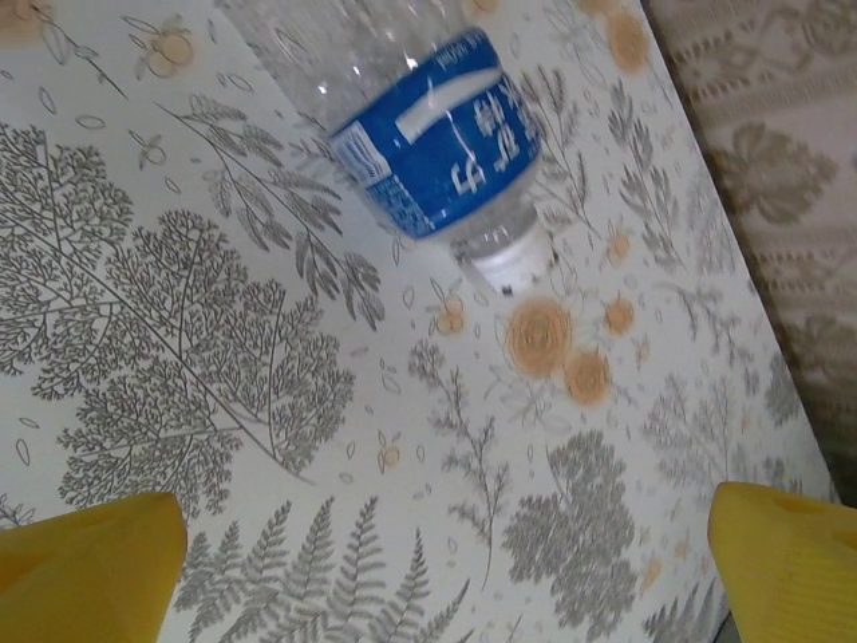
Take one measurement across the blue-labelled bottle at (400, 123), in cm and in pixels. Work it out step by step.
Real size ~ 6.2 cm
Opposite edges: (345, 167), (494, 51)
Apparent size = sqrt((494 - 345)**2 + (167 - 51)**2) = 189 px
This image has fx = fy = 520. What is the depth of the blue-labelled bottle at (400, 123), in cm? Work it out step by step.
Depth = focal length * real size / apparent size = 520 * 6.2 / 189 = 17.1 cm
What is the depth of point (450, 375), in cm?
24.0
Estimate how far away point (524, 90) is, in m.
0.243
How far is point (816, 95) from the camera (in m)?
0.251
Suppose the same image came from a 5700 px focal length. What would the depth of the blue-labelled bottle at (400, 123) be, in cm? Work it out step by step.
Depth = focal length * real size / apparent size = 5700 * 6.2 / 189 = 187.0 cm
